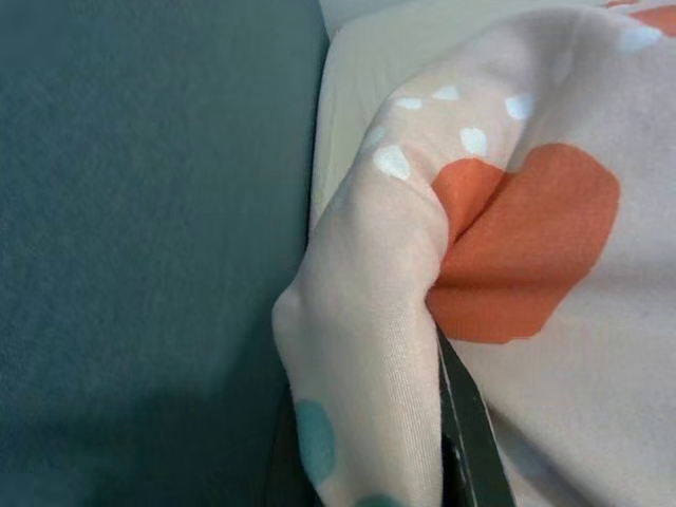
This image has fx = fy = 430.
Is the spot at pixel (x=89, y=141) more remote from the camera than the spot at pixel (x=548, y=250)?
Yes
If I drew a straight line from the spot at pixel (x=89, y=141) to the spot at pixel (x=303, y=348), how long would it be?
Estimated: 14.7 cm.
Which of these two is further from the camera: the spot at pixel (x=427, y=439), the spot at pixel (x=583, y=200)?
Probably the spot at pixel (x=583, y=200).
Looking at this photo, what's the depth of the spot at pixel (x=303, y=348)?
It's 7.2 cm away.
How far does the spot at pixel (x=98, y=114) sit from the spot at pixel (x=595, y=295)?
Around 18.5 cm.
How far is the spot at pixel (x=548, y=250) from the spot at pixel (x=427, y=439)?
Approximately 5.0 cm.
